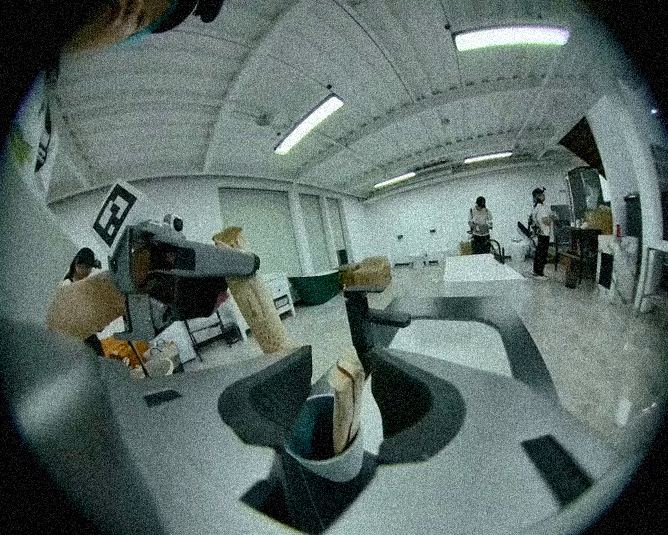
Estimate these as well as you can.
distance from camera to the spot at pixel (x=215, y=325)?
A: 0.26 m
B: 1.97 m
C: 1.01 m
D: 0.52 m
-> B
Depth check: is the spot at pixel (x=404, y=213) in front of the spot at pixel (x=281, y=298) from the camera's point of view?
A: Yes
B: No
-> B
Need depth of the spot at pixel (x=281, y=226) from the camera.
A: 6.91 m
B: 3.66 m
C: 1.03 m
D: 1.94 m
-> B
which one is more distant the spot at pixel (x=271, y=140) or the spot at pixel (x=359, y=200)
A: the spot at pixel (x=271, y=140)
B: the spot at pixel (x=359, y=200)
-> B
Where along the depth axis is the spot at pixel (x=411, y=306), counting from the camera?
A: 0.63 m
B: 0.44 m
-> A
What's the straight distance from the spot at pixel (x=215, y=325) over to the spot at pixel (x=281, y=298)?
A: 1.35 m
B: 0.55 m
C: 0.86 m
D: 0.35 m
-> A
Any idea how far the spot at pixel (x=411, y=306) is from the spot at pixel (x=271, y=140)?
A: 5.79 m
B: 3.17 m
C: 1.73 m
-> B
